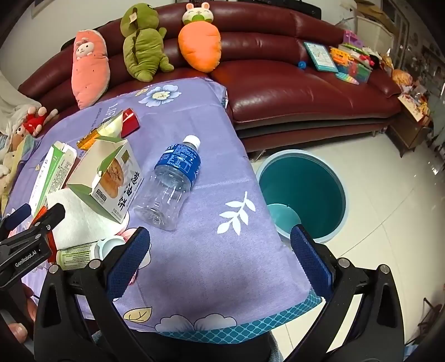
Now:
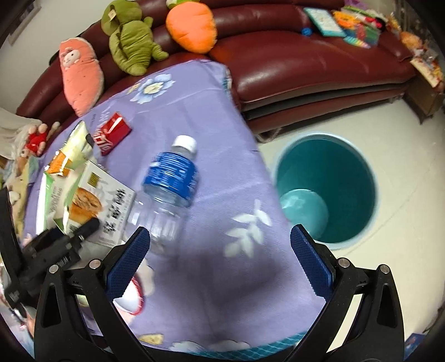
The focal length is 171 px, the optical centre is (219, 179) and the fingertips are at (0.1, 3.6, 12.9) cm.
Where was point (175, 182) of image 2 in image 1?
[185, 166]
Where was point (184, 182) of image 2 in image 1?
[191, 168]
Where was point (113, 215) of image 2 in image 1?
[128, 192]
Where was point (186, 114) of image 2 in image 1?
[191, 122]
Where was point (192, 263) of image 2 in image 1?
[188, 236]
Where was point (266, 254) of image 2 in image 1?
[251, 233]
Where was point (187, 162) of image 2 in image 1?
[195, 153]
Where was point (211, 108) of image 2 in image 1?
[212, 120]
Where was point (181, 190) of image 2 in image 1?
[189, 173]
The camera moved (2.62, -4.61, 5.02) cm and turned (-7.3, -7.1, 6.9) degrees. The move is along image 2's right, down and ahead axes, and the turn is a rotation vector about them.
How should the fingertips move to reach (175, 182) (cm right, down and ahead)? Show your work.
In image 1: (185, 166)
Lens distortion: small
Without the rotation = (185, 166) rotated by (7.3, 7.1, -6.9) degrees = (204, 147)
Disparity in y = 147 - 182 = -35 px
Pixels from centre = 147 - 179 = -32 px
Depth = (focal length * move down - pixels from centre * move ahead) / disparity = (171 * (-4.61) - (-32) * 5.02) / (-35) = (-788.31 - (-160.64)) / (-35) = -627.67 / (-35) = 17.9 cm
Right of the camera = (x - centre x) * depth / focal length = (175 - 219) * 17.9 / 171 = -4.6 cm
Down from the camera = (y - centre y) * depth / focal length = (182 - 179) * 17.9 / 171 = 0.3 cm
From the fingertips = (right, down, depth) - fingertips = (-4.6, 0.3, 17.9) - (0.1, 3.6, 12.9) = (-4.7, -3.3, 5.0) cm
Is that point where the fingertips would close? no
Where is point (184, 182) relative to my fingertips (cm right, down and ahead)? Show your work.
In image 1: (191, 168)
Lens distortion: small
Without the rotation = (191, 168) rotated by (7.3, 7.1, -6.9) degrees = (210, 148)
Disparity in y = 148 - 182 = -34 px
Pixels from centre = 148 - 179 = -31 px
Depth = (focal length * move down - pixels from centre * move ahead) / disparity = (171 * (-4.61) - (-31) * 5.02) / (-34) = (-788.31 - (-155.62)) / (-34) = -632.69 / (-34) = 18.6 cm
Right of the camera = (x - centre x) * depth / focal length = (184 - 219) * 18.6 / 171 = -3.8 cm
Down from the camera = (y - centre y) * depth / focal length = (182 - 179) * 18.6 / 171 = 0.3 cm
From the fingertips = (right, down, depth) - fingertips = (-3.8, 0.3, 18.6) - (0.1, 3.6, 12.9) = (-3.9, -3.3, 5.7) cm
Is that point where the fingertips would close? no
